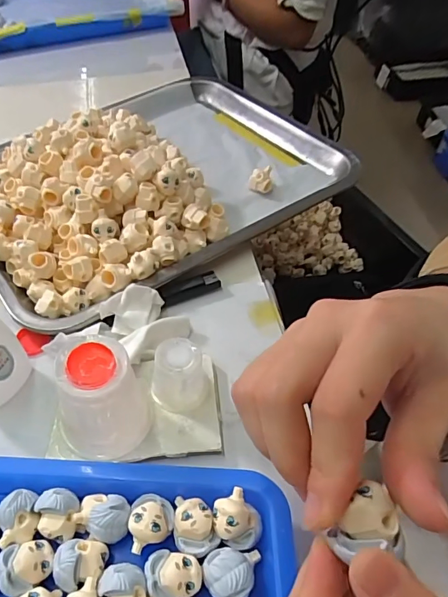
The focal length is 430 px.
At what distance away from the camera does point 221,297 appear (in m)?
0.345

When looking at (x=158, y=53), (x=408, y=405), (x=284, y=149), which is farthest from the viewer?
(x=158, y=53)

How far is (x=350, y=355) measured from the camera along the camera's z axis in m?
0.157

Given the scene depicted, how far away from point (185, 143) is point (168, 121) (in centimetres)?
5.2

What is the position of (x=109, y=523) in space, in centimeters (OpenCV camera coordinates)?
(-6.0, 11.6, 20.0)

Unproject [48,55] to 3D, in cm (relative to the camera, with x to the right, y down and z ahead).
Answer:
(-26.7, -35.2, 64.2)

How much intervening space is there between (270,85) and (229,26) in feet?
0.455

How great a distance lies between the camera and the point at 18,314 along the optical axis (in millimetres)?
292

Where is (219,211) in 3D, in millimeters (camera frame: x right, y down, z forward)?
(-10, -72, 390)

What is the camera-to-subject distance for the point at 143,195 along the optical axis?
350 mm

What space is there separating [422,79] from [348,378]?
8.100ft

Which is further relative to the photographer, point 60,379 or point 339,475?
point 60,379

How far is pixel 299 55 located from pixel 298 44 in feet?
0.263

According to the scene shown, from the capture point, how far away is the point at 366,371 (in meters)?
0.153

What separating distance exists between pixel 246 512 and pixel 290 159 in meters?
0.371

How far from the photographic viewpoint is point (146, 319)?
304mm

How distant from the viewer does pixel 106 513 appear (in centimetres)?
20.1

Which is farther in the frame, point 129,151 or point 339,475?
point 129,151

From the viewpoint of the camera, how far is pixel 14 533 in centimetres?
19.3

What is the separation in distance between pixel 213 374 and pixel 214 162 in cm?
26.1

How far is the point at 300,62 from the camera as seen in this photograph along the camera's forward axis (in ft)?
3.262

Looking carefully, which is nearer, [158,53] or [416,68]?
[158,53]

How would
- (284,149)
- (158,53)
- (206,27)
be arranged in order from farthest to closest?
(206,27), (158,53), (284,149)
